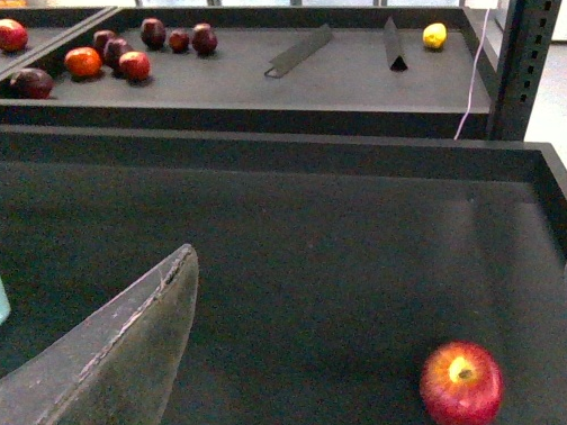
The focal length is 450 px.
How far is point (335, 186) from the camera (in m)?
0.788
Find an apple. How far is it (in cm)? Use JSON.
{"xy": [460, 383], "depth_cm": 41.7}
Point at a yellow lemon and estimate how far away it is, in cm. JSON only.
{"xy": [434, 34], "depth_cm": 132.2}
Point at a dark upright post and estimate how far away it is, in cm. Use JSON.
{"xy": [536, 12], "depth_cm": 65.4}
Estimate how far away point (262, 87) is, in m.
1.136
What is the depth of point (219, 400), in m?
0.471
